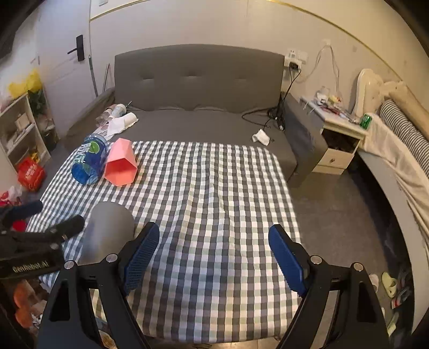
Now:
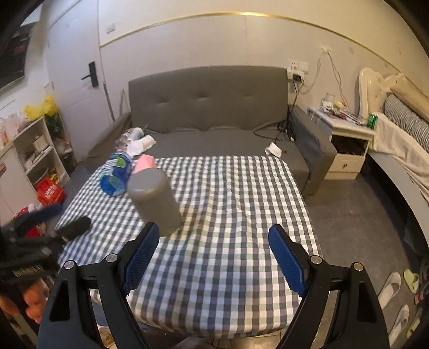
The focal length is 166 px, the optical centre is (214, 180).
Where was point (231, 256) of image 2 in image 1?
[211, 264]
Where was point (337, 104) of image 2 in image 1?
[332, 98]
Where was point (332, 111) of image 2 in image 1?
[326, 105]
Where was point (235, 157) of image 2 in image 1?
[221, 145]
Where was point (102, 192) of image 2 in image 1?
[74, 180]
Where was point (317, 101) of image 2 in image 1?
[311, 92]
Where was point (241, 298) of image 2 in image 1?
[221, 310]
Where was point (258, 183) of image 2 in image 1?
[244, 178]
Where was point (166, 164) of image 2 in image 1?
[144, 149]
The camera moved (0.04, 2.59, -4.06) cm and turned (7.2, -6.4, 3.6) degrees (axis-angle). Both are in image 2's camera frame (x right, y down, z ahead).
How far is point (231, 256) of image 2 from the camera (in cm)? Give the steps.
In image 1: (211, 264)
Lens distortion: too large to triangulate
Estimated depth: about 23.1 cm
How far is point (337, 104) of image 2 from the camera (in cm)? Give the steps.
In image 1: (332, 98)
Lens distortion: too large to triangulate
Estimated depth: about 94.7 cm
